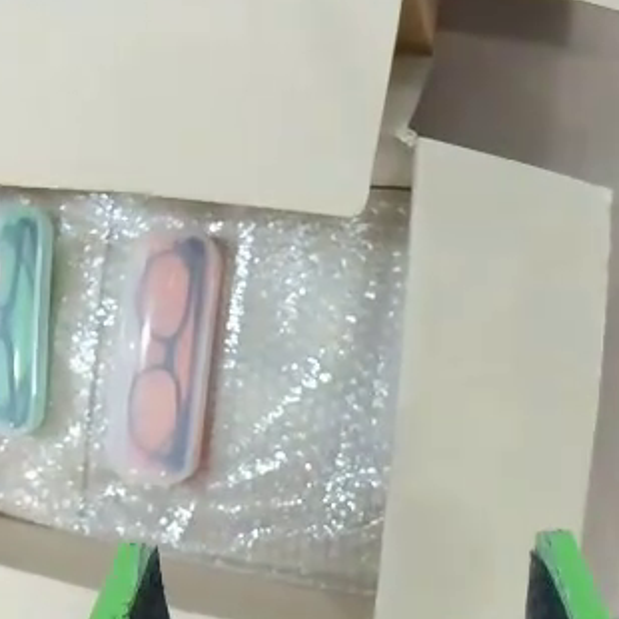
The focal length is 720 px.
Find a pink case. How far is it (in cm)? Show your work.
Location: (170, 300)
Edge pixels: (148, 483), (179, 235)
Size in the image = √((179 - 148)² + (483 - 235)²) = 250 px
Physical size ≈ 16.7 cm
Distance from the camera = focal length · physical size / size in the image = 720 · 16.7 / 250 = 48.1 cm
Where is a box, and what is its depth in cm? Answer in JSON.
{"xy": [108, 86], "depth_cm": 38.7}
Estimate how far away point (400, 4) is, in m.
0.34
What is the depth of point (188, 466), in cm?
46.8
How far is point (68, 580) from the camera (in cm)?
39.3
